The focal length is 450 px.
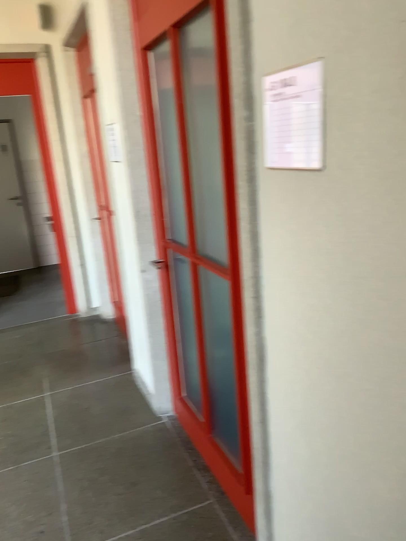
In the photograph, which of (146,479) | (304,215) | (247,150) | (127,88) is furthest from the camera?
(127,88)

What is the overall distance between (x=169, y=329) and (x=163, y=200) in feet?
2.37

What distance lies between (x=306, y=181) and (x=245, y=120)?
0.26m

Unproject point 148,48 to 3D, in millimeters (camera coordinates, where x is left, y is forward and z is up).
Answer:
(246, 2041, 984)

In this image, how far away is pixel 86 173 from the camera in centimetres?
406

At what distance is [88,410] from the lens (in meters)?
2.80

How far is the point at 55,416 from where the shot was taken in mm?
2764

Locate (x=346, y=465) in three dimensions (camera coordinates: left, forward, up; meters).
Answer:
(-0.33, 1.03, -0.46)

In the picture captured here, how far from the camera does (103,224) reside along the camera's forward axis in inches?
163

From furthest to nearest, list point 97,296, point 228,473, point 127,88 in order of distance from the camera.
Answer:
point 97,296 > point 127,88 > point 228,473

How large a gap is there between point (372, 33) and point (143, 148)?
63.7 inches

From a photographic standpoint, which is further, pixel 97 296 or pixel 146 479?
pixel 97 296

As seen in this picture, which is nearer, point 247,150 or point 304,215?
point 304,215

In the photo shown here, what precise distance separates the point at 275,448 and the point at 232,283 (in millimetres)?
576

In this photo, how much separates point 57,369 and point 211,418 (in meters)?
1.65

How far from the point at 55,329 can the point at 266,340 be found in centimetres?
321

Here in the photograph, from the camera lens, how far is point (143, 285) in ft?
8.46

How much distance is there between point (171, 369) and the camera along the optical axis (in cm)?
255

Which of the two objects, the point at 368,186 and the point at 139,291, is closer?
the point at 368,186

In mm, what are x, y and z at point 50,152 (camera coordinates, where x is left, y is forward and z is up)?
(1391, 4117, 1033)

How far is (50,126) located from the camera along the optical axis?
4023 millimetres

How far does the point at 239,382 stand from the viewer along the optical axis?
5.60 ft

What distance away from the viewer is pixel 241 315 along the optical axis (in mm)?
1577
